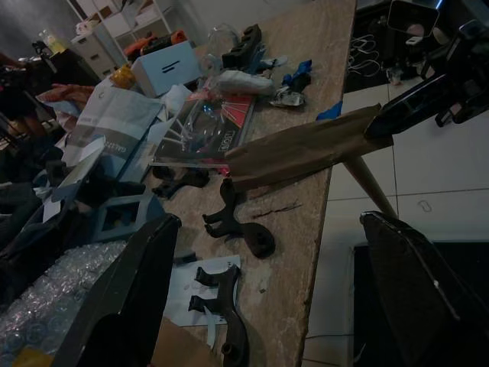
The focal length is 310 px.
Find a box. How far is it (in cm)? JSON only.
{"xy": [172, 65], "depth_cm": 55.6}
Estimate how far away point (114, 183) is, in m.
0.374
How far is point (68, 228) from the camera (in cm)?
31.1
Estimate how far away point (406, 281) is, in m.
0.080
